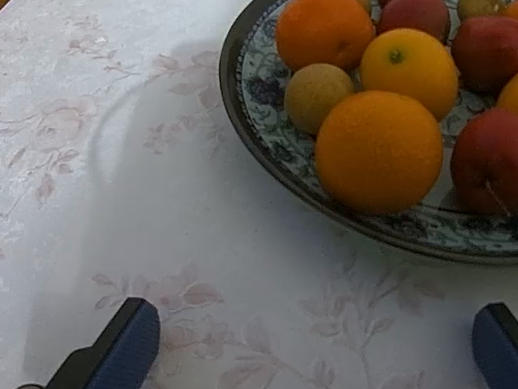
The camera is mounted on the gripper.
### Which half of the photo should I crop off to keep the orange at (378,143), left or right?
left

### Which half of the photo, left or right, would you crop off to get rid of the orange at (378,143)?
right

